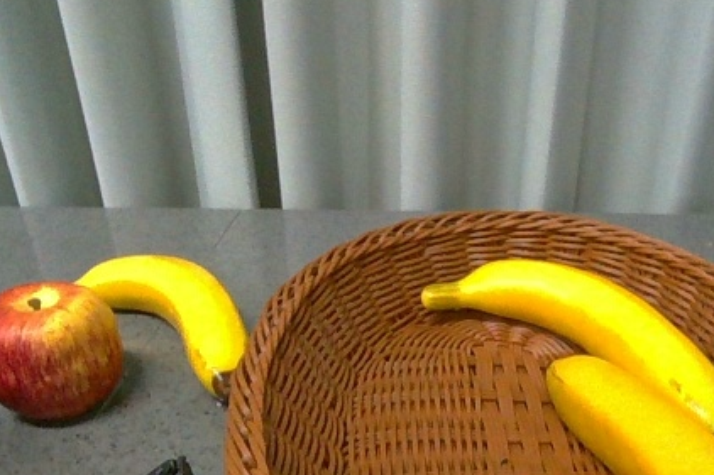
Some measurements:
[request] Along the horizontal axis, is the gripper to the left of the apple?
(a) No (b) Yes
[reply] a
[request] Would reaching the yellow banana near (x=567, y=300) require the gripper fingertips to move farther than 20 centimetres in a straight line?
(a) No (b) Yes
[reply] b
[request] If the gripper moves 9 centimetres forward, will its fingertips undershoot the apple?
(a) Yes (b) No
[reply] a
